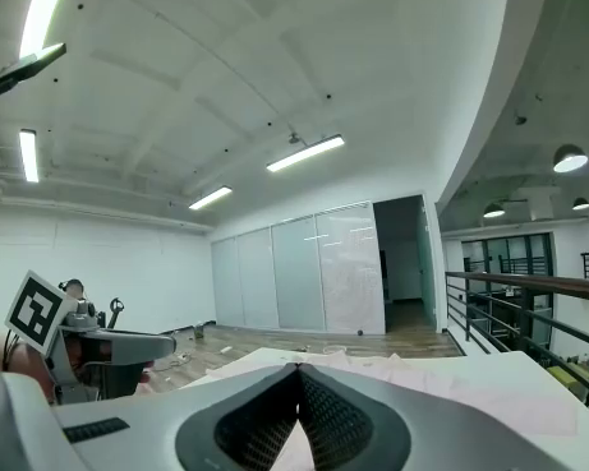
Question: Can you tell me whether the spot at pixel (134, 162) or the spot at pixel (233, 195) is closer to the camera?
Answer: The spot at pixel (134, 162).

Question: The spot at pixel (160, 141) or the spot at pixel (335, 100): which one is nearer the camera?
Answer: The spot at pixel (335, 100).

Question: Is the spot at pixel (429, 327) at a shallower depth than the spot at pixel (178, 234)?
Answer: Yes.

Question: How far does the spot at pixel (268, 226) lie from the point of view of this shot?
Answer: About 13.9 feet.

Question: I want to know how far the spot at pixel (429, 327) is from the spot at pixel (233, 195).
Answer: About 17.0 feet.

